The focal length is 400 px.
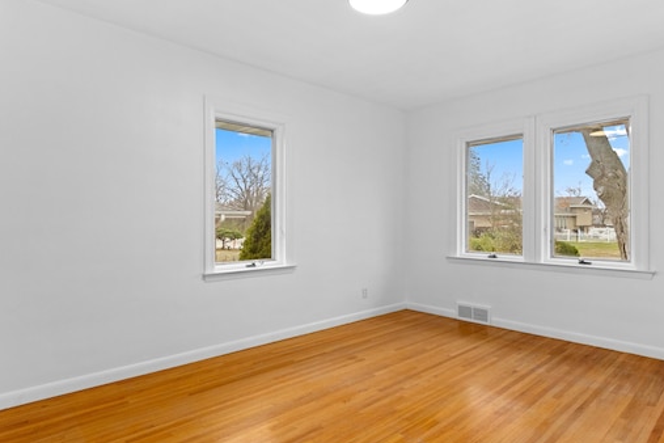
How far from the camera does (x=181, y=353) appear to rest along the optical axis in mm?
3568

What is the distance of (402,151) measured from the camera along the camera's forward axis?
5830 millimetres

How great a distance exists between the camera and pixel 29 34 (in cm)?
291

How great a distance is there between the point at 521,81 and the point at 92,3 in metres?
4.23

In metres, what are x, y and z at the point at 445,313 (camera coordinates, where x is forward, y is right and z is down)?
(5.30, 1.52, 1.23)

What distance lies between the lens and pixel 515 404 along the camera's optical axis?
2.74 metres

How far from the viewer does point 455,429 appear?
2.41 m

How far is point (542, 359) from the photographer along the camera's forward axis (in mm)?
3632

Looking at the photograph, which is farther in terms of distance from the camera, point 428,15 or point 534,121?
point 534,121

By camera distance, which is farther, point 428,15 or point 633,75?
point 633,75

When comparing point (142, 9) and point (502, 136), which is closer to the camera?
point (142, 9)

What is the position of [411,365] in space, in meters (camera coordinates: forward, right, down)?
(3.53, 0.71, 1.28)

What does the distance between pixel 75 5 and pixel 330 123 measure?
2691mm

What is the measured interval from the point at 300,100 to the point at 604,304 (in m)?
3.85

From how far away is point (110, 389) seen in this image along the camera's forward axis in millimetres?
3028

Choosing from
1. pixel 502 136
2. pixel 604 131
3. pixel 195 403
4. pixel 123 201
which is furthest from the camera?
pixel 502 136

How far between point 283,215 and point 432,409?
2521 mm

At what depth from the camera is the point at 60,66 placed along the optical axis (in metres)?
3.02

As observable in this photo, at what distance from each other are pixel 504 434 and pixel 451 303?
296 centimetres

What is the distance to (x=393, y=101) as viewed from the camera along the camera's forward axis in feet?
17.8

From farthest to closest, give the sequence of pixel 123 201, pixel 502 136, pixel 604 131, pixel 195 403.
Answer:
pixel 502 136, pixel 604 131, pixel 123 201, pixel 195 403

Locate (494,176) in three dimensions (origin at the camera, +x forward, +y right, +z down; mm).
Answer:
(5106, 2066, -569)

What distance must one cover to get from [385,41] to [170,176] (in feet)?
7.36
